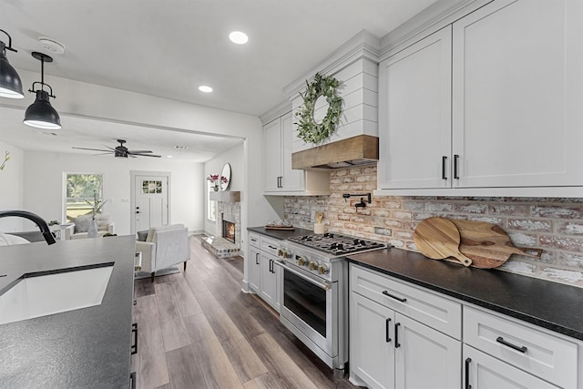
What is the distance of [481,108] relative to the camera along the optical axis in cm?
142

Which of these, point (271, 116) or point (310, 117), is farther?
point (271, 116)

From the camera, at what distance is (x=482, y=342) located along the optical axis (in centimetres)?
116

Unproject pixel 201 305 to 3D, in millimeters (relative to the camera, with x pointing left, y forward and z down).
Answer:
(1120, 3170, 1387)

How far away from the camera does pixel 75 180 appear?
272 inches

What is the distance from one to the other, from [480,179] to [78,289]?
237 cm

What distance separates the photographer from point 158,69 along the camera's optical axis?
231 cm

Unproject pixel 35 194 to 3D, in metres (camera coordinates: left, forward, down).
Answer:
(6.29, 6.25, 0.00)

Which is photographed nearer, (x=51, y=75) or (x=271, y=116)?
(x=51, y=75)

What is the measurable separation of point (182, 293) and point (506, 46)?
4.07 meters

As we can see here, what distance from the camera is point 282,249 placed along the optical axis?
8.39 ft

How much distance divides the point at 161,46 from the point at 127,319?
1.98 m

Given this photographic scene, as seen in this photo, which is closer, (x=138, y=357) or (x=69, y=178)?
(x=138, y=357)

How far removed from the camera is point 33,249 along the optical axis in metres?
1.95

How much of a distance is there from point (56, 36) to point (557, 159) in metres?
3.17

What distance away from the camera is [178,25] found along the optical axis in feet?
5.69

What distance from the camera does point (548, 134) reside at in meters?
1.19

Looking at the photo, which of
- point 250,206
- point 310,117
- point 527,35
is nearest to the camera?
point 527,35

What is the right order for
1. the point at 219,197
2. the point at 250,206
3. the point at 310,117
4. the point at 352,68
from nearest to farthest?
the point at 352,68, the point at 310,117, the point at 250,206, the point at 219,197

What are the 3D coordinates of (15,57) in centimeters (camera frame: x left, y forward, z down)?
(228, 210, -113)

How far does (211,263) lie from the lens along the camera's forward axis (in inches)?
197

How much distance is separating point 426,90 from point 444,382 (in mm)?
1692

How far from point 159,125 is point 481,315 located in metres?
3.27
